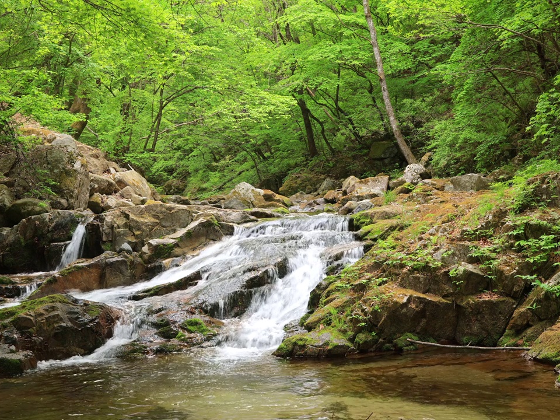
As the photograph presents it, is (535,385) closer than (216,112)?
Yes

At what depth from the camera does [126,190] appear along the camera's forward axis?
18385 millimetres

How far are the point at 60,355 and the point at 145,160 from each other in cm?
1869

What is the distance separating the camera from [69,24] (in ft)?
22.3

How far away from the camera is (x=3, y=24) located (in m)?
15.5

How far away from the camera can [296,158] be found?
24.7 meters

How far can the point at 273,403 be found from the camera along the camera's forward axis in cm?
443

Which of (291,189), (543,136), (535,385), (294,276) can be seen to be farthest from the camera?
(291,189)

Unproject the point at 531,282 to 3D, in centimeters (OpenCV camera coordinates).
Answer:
(363, 105, 665)

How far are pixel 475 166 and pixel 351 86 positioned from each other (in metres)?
8.66

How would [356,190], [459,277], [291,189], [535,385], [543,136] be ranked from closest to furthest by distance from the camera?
[535,385], [459,277], [543,136], [356,190], [291,189]

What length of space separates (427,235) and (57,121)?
42.6 ft

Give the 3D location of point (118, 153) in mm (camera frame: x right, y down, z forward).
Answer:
(-8496, -2963, 22180)

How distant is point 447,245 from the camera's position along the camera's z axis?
7.53 meters

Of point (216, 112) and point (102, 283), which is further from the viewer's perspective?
point (216, 112)

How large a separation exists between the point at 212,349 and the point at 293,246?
3.91m

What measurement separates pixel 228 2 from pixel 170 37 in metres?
1.79

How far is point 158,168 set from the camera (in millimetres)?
27061

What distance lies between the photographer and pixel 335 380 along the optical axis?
5.24 metres

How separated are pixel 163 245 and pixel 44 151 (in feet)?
23.2

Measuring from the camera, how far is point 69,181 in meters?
15.6

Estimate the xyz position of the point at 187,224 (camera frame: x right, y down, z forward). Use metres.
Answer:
(-3.13, 0.48, 14.42)
